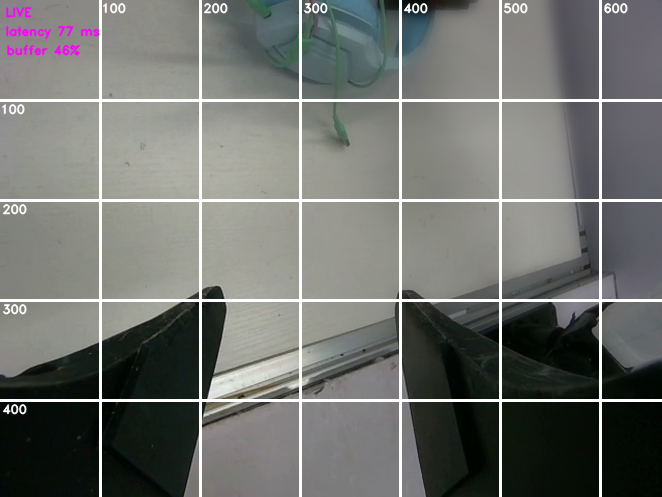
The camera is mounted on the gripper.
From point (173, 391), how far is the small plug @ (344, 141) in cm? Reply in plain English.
The straight-line distance between point (173, 391) and the small plug @ (344, 141) is 36.5 cm.
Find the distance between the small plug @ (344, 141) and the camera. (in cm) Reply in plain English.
Relative to the camera, the small plug @ (344, 141) sits at a depth of 42.9 cm.
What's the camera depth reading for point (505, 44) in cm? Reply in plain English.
By my estimate, point (505, 44) is 58.4 cm from the camera.
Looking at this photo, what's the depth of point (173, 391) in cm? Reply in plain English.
By my estimate, point (173, 391) is 10.2 cm from the camera.
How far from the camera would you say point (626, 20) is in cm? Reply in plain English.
The estimated depth of point (626, 20) from the camera is 62.2 cm.
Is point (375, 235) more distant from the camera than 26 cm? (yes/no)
Yes
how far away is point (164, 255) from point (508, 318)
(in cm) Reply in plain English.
A straight line from point (508, 318) to point (164, 255) would be 45.7 cm long.
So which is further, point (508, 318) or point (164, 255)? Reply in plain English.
Comparing point (164, 255) and point (508, 318), the more distant object is point (508, 318).
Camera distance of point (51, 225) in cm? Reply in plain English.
In this image, the depth of point (51, 225) is roughly 30.0 cm.
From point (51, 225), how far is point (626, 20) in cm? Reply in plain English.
Between point (51, 225) and point (626, 20), the distance is 81.8 cm.
